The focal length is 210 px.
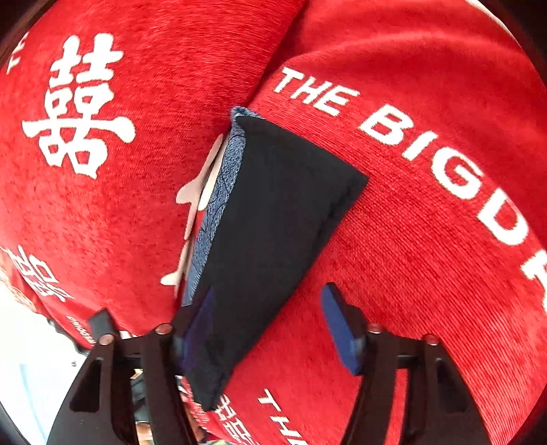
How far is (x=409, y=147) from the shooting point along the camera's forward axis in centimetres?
11.0

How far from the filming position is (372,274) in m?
0.126

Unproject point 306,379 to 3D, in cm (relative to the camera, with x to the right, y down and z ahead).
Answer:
(3.6, 14.6, 16.8)

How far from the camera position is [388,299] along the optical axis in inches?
4.54

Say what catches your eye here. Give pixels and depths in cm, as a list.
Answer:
- thick stacked wedge [274, 223]: 17.7 cm

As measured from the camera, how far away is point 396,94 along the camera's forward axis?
11.4cm

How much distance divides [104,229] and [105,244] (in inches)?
1.52

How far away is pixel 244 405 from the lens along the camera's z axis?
0.255 meters

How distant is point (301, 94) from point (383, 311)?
0.700 feet

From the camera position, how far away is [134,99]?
165mm

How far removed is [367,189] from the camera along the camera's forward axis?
0.433ft

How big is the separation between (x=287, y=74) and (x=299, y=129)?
3.58 inches

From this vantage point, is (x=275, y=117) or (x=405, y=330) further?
(x=275, y=117)

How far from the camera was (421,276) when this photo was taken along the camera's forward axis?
3.92 inches

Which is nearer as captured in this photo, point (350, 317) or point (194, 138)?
point (350, 317)

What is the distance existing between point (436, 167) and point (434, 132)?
27mm

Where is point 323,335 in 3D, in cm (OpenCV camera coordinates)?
(4.5, 8.5, 15.5)

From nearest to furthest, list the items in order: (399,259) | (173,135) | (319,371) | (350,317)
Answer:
(350,317) < (399,259) < (319,371) < (173,135)
